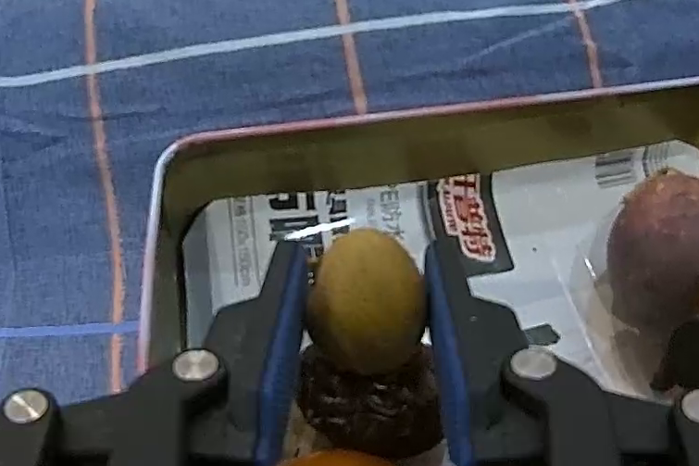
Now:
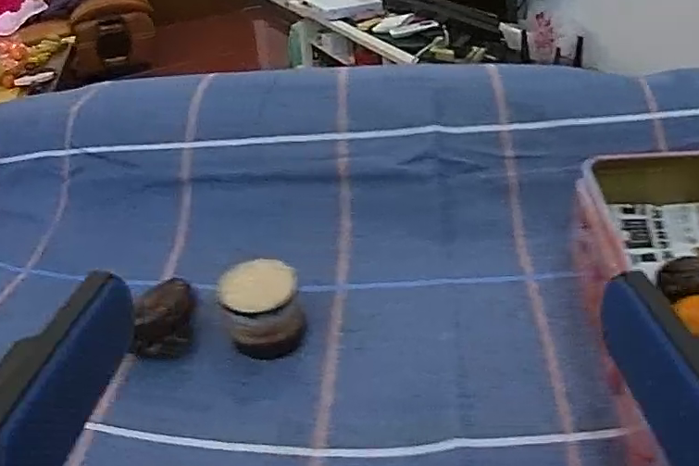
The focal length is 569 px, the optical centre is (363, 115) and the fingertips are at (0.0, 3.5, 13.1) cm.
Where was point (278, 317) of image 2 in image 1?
out of view
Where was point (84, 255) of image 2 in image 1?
out of view
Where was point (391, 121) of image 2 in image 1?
out of view
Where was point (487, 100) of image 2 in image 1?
[71, 27]
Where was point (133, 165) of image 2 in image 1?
out of view
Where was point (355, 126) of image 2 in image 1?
out of view
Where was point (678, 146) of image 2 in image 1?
[381, 86]
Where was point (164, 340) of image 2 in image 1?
out of view
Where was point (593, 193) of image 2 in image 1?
[155, 214]
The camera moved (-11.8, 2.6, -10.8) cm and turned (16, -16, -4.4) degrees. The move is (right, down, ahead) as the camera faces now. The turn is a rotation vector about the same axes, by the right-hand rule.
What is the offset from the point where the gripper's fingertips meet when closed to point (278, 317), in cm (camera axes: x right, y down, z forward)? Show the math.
Same point in image 1: out of view, so can't triangulate
Depth ~ 21.2 cm
Right of the camera ~ -3.4 cm
Down from the camera ~ 7.9 cm
From the fingertips = (right, down, depth) - fingertips = (-3.4, 7.9, 21.2) - (0.0, 3.5, 13.1) = (-3.4, 4.4, 8.1) cm
Would closing now pinch that exact spot? no
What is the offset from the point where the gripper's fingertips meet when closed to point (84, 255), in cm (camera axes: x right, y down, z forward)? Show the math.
Same point in image 1: out of view, so can't triangulate
Depth ~ 28.4 cm
Right of the camera ~ -15.6 cm
Down from the camera ~ 7.8 cm
From the fingertips = (right, down, depth) - fingertips = (-15.6, 7.8, 28.4) - (0.0, 3.5, 13.1) = (-15.6, 4.3, 15.3) cm
Would closing now pinch that exact spot? no
